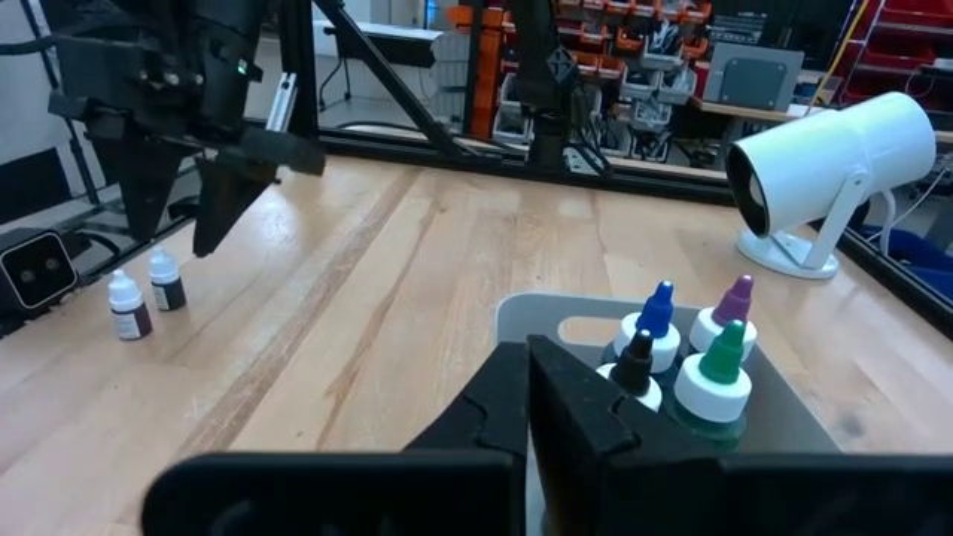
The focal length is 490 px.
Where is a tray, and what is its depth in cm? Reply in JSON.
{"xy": [785, 431], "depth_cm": 22.2}
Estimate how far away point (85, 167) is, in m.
2.256
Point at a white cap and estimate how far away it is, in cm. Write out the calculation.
Position in the image: (124, 289)
Endpoints: (125, 274), (125, 311)
Size in pixels = 311 - 274 = 37 px
Real size ≈ 2.4 cm
Distance from the camera = focal length · real size / size in pixels = 490 · 2.4 / 37 = 31.8 cm
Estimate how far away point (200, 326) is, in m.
0.345
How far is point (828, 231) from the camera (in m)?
0.475
